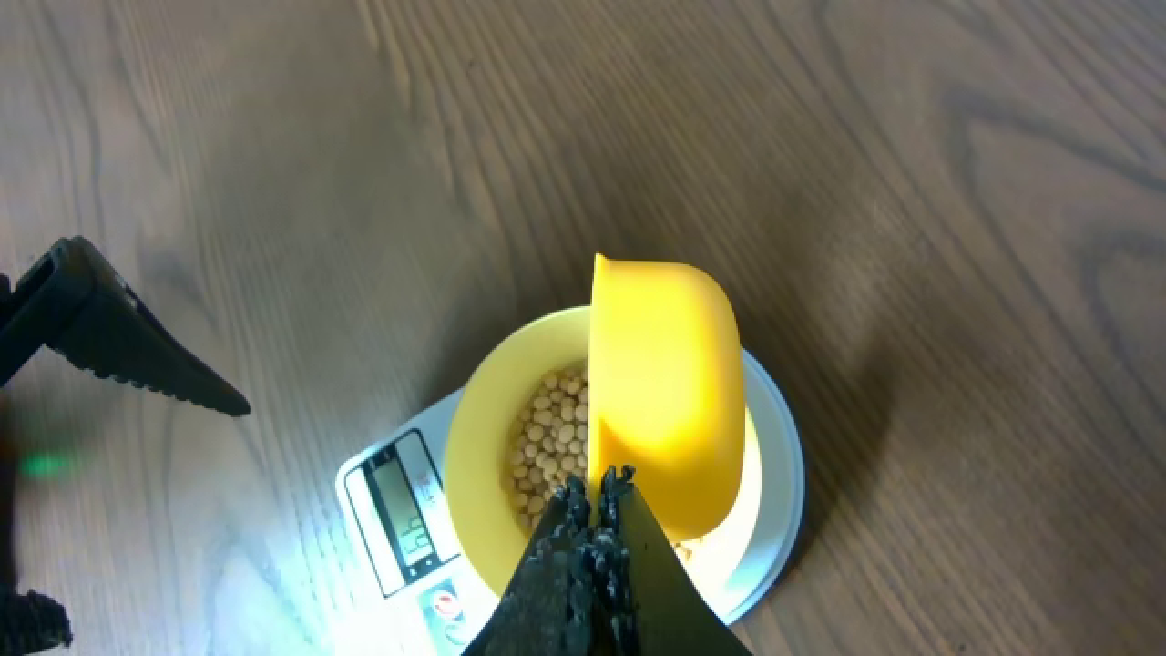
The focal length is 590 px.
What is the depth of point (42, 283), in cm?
17.1
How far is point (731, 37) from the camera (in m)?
0.341
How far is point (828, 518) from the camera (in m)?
0.265
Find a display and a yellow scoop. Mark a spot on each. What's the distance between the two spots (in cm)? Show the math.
Display: at (407, 527), depth ≈ 29.9 cm
Yellow scoop: at (665, 418), depth ≈ 10.9 cm
Offset across the image ≈ 13.4 cm
Depth offset = 29.9 - 10.9 = 19.0 cm
Straight-line distance = √(offset across the image² + depth offset²) = √(13.4² + 19.0²) = 23.2 cm
